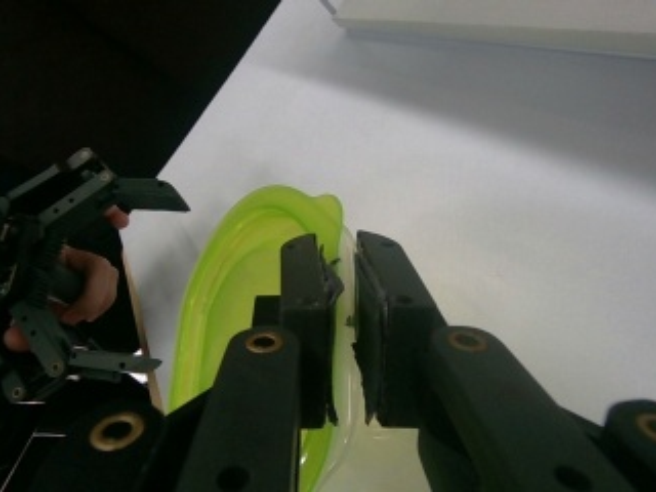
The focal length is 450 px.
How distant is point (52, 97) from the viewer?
0.96 meters

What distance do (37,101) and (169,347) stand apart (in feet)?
3.06

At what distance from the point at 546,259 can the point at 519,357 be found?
0.04m

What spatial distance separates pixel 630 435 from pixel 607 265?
0.10 meters

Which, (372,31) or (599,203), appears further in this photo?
(372,31)

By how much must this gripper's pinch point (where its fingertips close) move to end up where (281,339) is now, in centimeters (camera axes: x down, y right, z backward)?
(0.8, -0.9, 4.3)

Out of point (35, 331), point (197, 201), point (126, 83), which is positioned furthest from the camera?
point (126, 83)

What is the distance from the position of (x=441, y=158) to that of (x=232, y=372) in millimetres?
165

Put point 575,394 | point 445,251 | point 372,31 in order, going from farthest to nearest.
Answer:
point 372,31
point 445,251
point 575,394

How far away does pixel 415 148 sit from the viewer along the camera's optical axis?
218 mm

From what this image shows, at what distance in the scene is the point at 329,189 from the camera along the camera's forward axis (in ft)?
0.82

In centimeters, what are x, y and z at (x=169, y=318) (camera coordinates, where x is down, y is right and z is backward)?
(5.2, -11.3, -31.0)

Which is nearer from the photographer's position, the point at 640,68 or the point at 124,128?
the point at 640,68

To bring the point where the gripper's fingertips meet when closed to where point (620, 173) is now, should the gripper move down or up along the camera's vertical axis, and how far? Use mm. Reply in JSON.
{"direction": "up", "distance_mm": 30}

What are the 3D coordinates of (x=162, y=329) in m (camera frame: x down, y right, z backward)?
(0.059, -0.118, -0.310)

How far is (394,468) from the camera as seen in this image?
0.16 metres

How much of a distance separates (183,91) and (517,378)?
1.18 meters

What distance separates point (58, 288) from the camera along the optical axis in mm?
286

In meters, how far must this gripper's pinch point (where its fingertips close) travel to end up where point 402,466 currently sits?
0.09

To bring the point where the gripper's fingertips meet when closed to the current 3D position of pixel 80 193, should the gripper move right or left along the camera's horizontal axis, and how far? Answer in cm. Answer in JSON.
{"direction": "left", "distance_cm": 14.3}

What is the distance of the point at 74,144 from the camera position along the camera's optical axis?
1012mm

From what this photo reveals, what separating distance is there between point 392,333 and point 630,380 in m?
0.09

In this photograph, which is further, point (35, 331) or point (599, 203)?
point (35, 331)

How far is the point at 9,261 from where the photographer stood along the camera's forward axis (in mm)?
235

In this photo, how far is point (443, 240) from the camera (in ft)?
0.61

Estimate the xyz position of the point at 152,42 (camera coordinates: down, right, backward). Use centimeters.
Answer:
(-48.4, -41.6, -102.4)

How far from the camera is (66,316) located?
29.9 centimetres
